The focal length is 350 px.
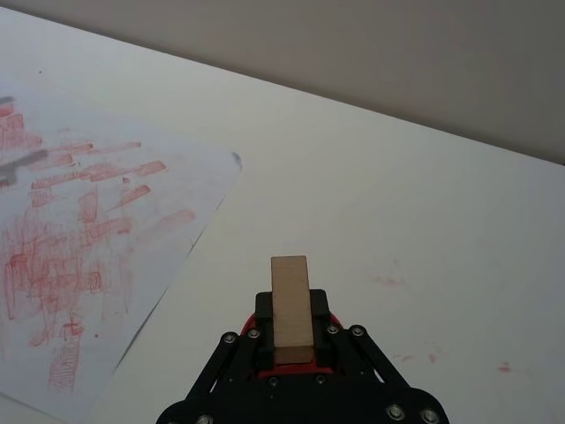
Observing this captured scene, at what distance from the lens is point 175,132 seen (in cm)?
29.9

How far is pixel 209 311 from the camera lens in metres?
0.210

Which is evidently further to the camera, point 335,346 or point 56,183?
point 56,183

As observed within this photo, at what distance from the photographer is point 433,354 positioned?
0.679ft

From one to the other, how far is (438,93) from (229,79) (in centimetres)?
20.7

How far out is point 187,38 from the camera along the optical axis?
370mm

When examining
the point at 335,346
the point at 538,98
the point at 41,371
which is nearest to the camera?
the point at 335,346

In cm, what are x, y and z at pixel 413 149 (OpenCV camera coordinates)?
(11.7, -5.7, 31.5)

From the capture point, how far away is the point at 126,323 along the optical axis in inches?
7.91

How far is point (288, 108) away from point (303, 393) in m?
0.277

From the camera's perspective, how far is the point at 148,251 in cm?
23.0

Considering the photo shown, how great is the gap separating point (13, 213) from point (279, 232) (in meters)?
0.184

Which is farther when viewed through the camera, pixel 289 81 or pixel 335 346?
pixel 289 81

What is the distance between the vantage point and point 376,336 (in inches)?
8.27

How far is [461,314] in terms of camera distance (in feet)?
0.736

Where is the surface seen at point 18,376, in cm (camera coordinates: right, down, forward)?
(-13.9, 8.6, 18.0)

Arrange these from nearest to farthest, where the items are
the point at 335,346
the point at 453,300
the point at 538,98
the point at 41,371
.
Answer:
1. the point at 335,346
2. the point at 41,371
3. the point at 453,300
4. the point at 538,98

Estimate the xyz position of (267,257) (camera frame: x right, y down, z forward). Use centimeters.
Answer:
(-1.1, 3.1, 23.6)

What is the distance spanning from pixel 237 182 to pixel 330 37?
169mm

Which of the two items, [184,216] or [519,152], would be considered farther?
[519,152]

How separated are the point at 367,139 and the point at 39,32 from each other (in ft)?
1.223

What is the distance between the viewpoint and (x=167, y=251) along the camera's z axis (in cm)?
23.1
